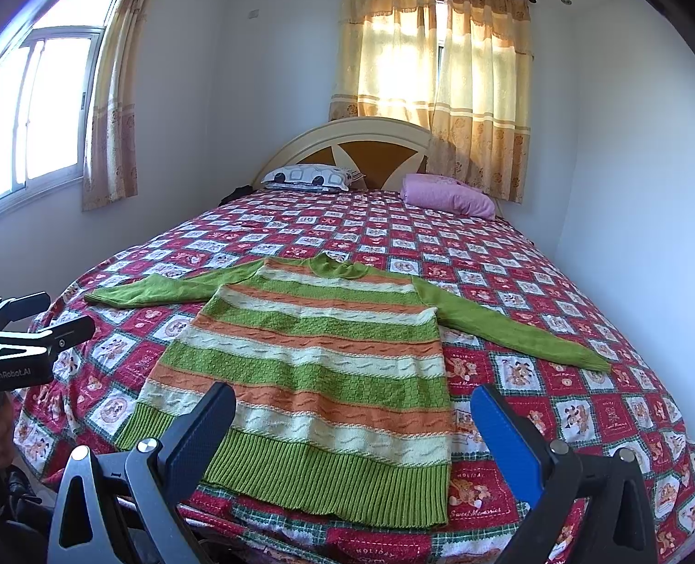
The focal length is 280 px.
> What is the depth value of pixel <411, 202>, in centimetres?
About 148.4cm.
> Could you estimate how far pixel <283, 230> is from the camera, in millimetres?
Roughly 931mm from the viewpoint.
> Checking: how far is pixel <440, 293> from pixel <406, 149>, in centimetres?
Around 157.0cm.
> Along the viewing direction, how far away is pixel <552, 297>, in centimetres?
The camera is 64.6cm from pixel <552, 297>.
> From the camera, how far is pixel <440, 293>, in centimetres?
Roughly 58.8cm.
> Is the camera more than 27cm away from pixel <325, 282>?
yes
